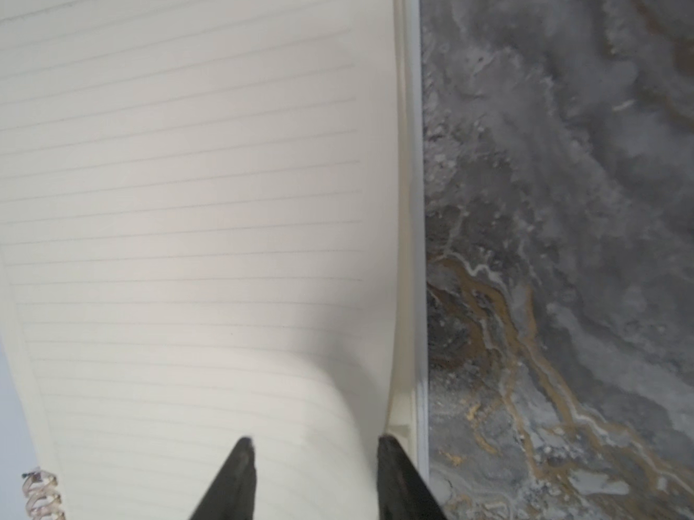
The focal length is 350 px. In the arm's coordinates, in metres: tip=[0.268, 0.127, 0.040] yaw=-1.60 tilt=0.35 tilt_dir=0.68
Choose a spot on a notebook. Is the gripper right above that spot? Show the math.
Notebook: at (161, 112)
Going straight down, the gripper lands at: (343, 390)
Gap right in the image ≈ -0.060 m
Gap up in the image ≈ 0.088 m
Image right, in the arm's axes = (cos(yaw), sin(yaw)) = (cos(-1.60), sin(-1.60)) = (-0.029, -1.000)
Image up, in the arm's axes = (-sin(yaw), cos(yaw)) = (1.000, -0.029)
Move = gap right × image right + gap up × image up = -0.060 × (-0.029, -1.000) + 0.088 × (1.000, -0.029) = (0.090, 0.057) m
New position = tip + move = (0.268, 0.127) + (0.090, 0.057) = (0.358, 0.184) m
Distance to move = √(0.090² + 0.057²) = 0.107 m
Lined up (within 0.02 m)? 0.107 ≥ 0.02, so no
